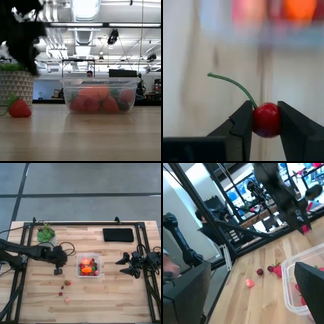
(1) Please report the distance between the fingertips and the small red cherry at pixel column 267, row 118.
A. 4 cm
B. 2 cm
Solution: B
